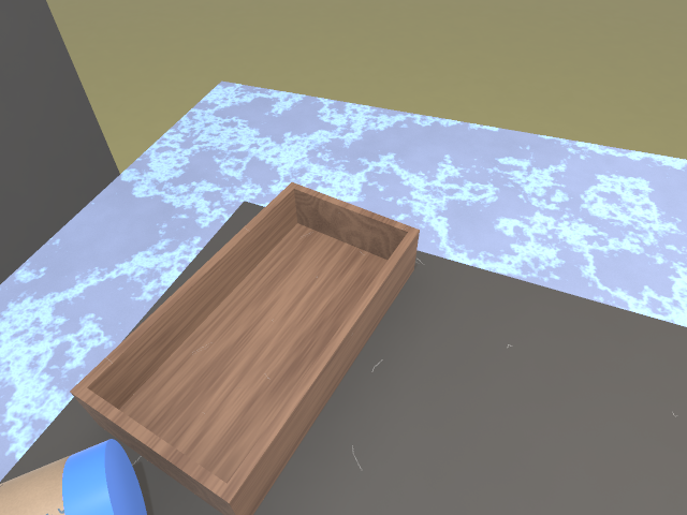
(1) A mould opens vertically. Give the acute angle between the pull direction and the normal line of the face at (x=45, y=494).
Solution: around 8 deg
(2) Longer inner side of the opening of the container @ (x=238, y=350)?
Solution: around 0.166 metres
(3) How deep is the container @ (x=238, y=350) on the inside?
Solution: around 0.031 metres
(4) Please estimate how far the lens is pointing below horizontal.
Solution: around 47 deg
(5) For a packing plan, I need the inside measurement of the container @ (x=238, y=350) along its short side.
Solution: around 0.083 metres
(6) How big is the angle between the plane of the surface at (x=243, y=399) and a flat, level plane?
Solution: around 0 deg
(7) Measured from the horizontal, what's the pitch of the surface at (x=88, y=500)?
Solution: around 12 deg
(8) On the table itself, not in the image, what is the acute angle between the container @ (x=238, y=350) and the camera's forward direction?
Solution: around 31 deg
